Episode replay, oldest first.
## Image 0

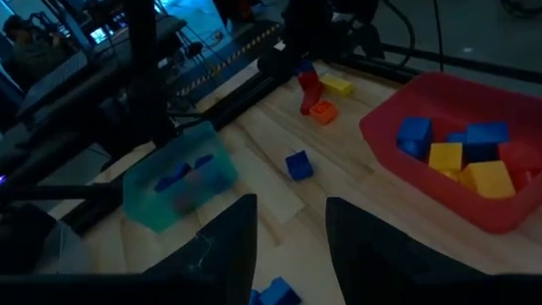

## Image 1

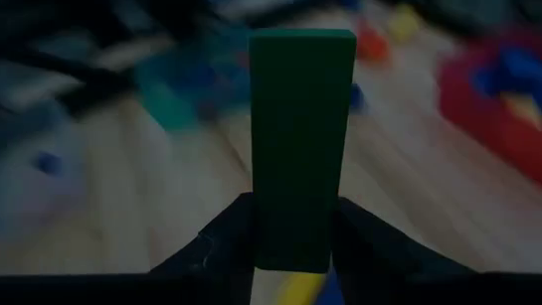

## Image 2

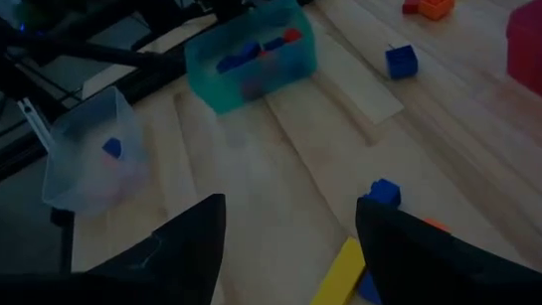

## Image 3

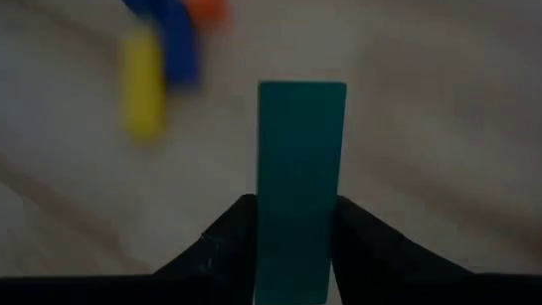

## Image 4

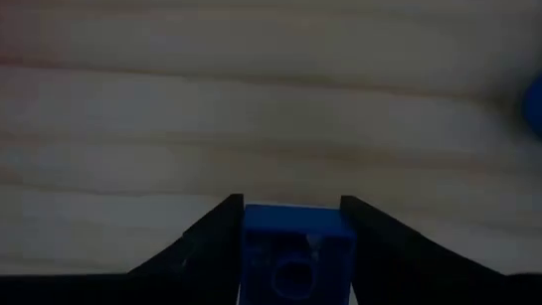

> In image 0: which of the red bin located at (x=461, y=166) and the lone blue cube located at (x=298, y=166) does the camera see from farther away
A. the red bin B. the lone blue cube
B
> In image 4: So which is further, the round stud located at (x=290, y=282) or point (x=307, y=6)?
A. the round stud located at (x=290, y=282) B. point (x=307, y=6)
B
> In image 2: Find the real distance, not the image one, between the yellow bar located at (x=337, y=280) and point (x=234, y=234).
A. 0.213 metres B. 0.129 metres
B
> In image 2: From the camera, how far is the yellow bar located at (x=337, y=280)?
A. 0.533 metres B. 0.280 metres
B
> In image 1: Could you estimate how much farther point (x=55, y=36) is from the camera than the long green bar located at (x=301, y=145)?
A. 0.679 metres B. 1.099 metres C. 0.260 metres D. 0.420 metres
A
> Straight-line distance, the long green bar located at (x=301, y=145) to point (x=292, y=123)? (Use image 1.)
0.007 metres
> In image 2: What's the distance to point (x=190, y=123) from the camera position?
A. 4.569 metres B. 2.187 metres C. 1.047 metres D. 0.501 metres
D
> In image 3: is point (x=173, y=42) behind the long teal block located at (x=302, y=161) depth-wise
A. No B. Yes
B
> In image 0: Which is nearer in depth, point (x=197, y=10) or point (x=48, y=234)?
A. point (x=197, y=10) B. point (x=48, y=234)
B
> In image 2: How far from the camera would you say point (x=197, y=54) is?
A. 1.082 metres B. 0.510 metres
B
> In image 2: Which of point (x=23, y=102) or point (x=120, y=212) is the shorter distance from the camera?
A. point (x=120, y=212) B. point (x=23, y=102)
A
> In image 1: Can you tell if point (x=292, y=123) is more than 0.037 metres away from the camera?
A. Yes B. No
A
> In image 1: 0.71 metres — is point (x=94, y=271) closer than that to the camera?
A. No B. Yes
B
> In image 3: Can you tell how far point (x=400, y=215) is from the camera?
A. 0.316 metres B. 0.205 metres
B
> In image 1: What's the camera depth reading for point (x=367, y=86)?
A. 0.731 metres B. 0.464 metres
B
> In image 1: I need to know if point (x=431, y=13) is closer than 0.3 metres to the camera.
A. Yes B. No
B
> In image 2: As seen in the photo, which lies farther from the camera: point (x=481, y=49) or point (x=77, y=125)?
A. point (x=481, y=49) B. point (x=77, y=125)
B
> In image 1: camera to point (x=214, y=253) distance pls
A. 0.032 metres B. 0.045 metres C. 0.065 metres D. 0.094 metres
C
